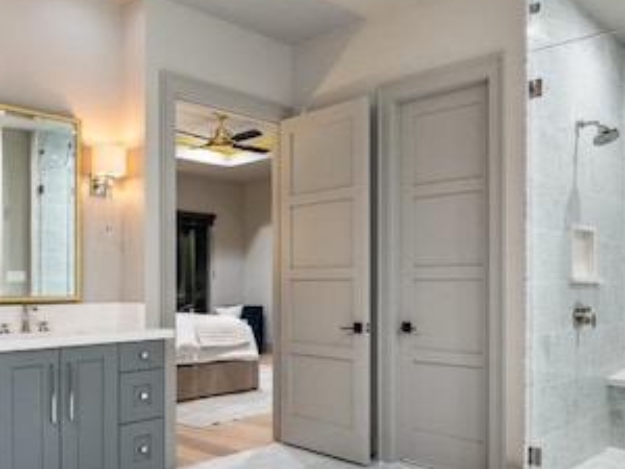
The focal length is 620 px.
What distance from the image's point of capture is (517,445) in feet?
10.7

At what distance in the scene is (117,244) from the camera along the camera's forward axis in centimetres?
419

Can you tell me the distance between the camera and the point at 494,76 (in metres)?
3.52

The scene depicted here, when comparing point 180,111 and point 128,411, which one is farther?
point 180,111

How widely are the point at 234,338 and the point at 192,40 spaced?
3.20 m

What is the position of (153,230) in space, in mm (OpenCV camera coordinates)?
(-954, -11, 4013)

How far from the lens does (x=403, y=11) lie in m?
4.12

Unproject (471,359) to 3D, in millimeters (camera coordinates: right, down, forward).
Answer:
(971, 758, 3591)

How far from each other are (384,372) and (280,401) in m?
0.96

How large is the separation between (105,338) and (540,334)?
2.40 metres

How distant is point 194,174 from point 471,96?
23.4ft

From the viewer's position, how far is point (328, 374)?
13.9ft

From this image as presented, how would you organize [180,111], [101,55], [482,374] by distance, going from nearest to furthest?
[482,374], [101,55], [180,111]

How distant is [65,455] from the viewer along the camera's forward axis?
332cm

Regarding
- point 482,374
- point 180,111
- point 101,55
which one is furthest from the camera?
point 180,111

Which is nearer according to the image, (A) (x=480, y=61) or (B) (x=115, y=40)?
(A) (x=480, y=61)

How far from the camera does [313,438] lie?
4.27 m

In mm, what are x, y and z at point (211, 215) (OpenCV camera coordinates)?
(-1587, -274, 10553)

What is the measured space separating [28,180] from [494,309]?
2.80 m

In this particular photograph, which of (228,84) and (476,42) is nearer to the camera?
(476,42)

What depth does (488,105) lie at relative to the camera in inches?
140

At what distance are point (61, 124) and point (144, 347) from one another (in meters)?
1.44

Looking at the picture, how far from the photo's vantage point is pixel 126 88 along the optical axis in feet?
13.9
